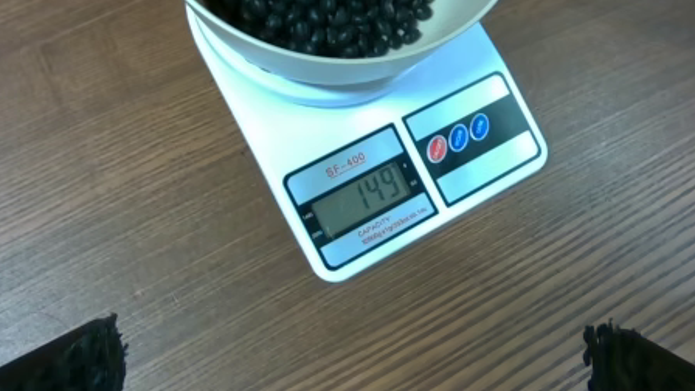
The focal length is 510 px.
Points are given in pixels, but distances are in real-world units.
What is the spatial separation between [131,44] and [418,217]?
191 millimetres

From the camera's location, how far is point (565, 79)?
0.32 meters

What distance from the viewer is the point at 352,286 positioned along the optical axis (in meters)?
0.28

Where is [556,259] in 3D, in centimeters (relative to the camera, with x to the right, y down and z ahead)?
(12.3, 3.8, 29.4)

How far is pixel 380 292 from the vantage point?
28.0 cm

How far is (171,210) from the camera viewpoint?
0.905 ft

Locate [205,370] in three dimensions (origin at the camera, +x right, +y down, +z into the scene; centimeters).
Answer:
(-7.2, 8.9, 26.4)

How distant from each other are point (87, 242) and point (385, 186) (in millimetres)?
158

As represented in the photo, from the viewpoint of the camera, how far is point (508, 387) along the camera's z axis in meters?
0.28

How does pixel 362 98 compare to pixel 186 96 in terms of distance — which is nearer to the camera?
pixel 362 98

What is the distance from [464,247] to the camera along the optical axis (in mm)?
289

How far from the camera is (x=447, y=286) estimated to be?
28.4cm

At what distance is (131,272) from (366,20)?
0.584 ft

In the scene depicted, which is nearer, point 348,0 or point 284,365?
point 348,0

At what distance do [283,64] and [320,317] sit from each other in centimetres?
13.9

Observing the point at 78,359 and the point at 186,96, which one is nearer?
the point at 78,359

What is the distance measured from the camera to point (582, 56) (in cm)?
32.0

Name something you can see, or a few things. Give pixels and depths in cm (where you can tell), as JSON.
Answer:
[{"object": "scale", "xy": [259, 76]}, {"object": "display", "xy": [366, 190], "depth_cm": 27.1}]
